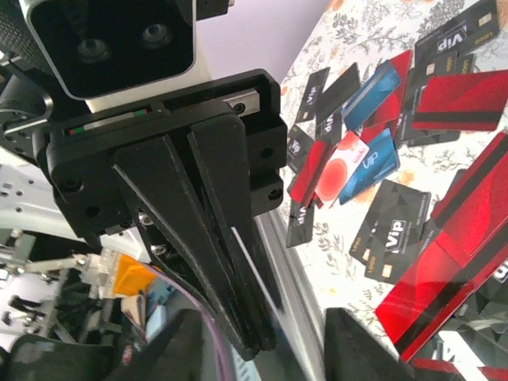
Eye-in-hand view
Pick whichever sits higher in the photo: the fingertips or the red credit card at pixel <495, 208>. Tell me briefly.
In the photo, the red credit card at pixel <495, 208> appears higher than the fingertips.
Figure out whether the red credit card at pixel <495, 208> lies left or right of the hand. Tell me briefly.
Going by the photo, right.
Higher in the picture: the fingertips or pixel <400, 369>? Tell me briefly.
In the picture, the fingertips appear higher than pixel <400, 369>.
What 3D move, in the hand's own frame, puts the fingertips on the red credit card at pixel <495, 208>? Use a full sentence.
It's 164 mm right, 57 mm down and 176 mm forward in the gripper's frame.
